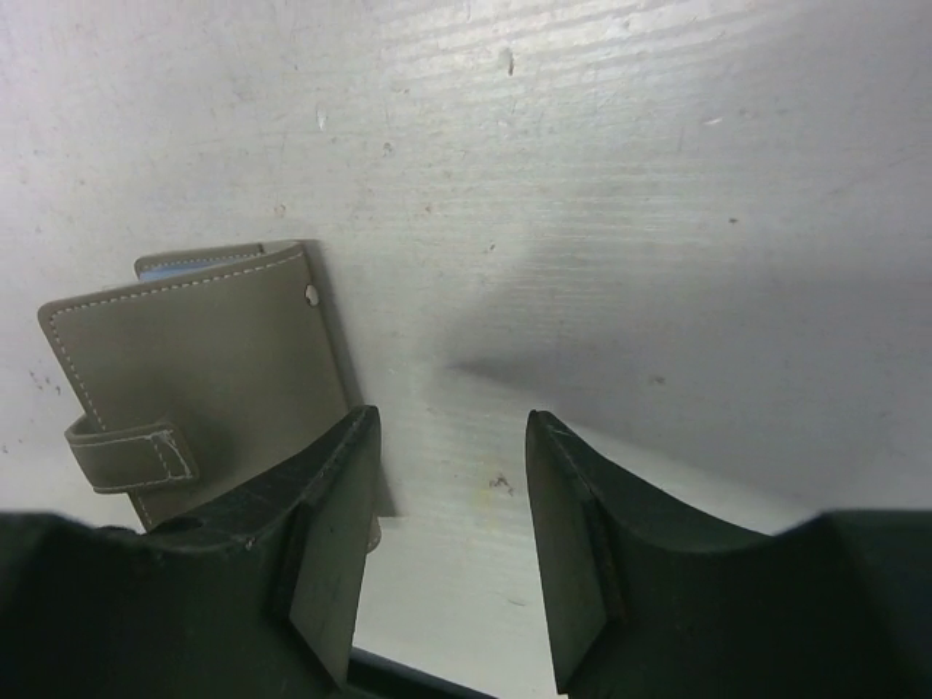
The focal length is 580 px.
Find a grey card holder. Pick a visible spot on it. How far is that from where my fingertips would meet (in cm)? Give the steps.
Where the fingertips would meet: pixel (451, 419), depth ≈ 14.9 cm
Grey card holder: pixel (198, 367), depth ≈ 16.4 cm
Forward = object depth - fingertip depth = 16.4 - 14.9 = 1.5 cm
Right of the fingertips ≈ -7.3 cm
Down from the fingertips ≈ -1.3 cm
Total distance = sqrt(forward^2 + right^2 + down^2) = sqrt(1.5^2 + (-7.3)^2 + (-1.3)^2) = 7.6 cm
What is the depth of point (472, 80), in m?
0.130
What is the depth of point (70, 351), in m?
0.161
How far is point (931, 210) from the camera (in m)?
0.103
